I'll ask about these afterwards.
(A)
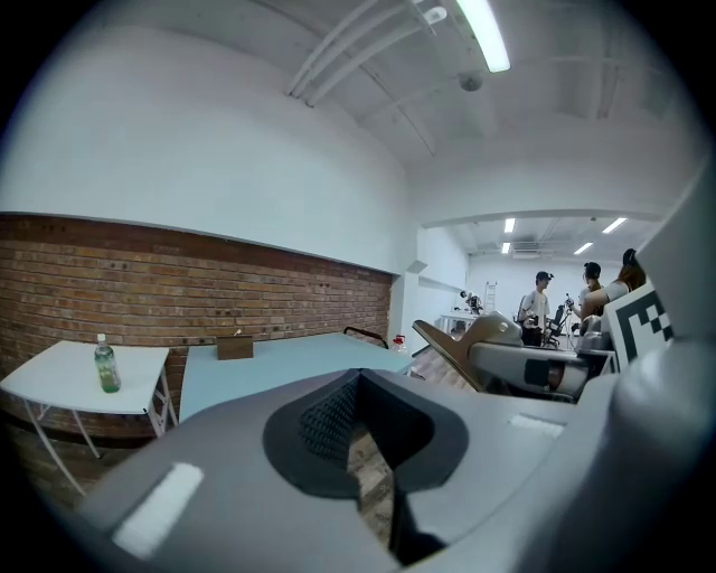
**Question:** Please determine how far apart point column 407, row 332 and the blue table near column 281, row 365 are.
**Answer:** 1.83 m

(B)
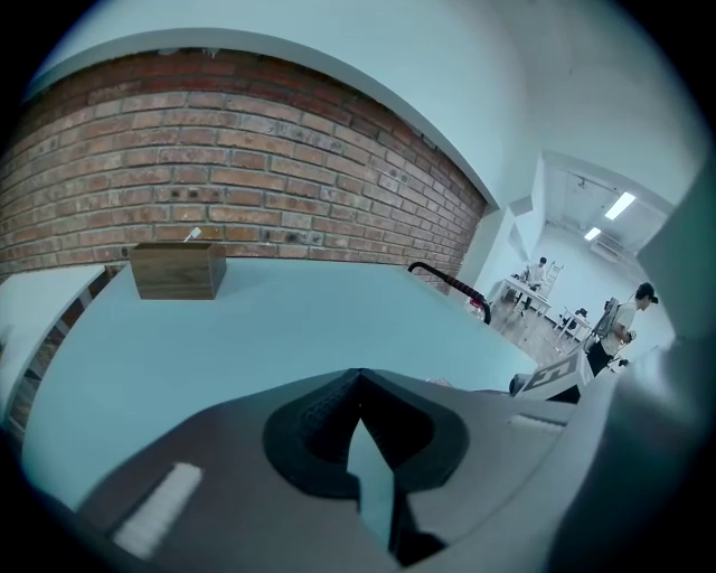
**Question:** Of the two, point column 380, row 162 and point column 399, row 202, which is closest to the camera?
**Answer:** point column 380, row 162

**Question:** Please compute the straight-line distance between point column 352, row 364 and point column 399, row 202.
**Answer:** 0.74 m

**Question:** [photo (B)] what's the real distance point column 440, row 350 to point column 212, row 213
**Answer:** 0.75 m

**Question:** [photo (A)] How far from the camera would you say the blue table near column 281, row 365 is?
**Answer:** 0.77 m

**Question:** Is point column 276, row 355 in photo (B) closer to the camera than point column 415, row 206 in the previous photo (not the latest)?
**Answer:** yes

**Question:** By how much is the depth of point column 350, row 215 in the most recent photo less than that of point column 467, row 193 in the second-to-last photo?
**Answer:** 1.02 m

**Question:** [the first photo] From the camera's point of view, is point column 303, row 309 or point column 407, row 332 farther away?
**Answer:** point column 407, row 332

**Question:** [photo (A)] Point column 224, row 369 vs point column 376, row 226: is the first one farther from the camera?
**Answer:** no

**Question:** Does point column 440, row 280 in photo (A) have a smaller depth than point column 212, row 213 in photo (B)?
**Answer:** no

